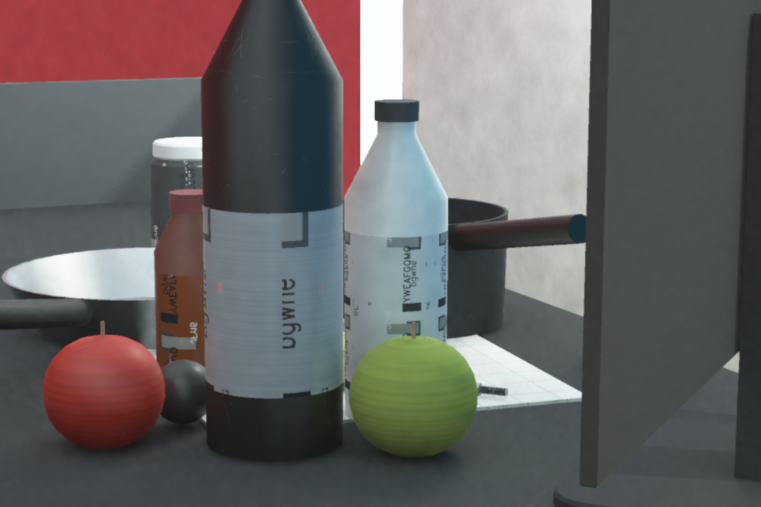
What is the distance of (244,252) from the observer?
100.7 cm

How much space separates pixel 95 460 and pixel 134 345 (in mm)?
76

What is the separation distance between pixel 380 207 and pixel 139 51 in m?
4.120

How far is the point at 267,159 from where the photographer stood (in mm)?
995

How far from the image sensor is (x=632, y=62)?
71.9 centimetres

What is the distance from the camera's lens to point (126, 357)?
103.9 centimetres

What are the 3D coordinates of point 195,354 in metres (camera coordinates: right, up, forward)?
(-0.133, -0.073, 1.193)

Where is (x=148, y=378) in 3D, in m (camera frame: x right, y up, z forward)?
(-0.146, -0.078, 1.043)

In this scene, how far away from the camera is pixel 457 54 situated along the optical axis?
2138 millimetres

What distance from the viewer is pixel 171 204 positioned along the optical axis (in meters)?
1.192

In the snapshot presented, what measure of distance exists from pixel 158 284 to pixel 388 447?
0.257m

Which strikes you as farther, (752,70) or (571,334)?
(571,334)

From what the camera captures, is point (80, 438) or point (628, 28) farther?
point (80, 438)

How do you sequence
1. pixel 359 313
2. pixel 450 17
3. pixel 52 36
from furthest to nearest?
pixel 52 36 > pixel 450 17 > pixel 359 313

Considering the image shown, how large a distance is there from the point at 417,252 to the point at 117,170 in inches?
43.26

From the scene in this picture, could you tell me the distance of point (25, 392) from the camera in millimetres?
1197

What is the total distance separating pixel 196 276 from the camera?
1.183m
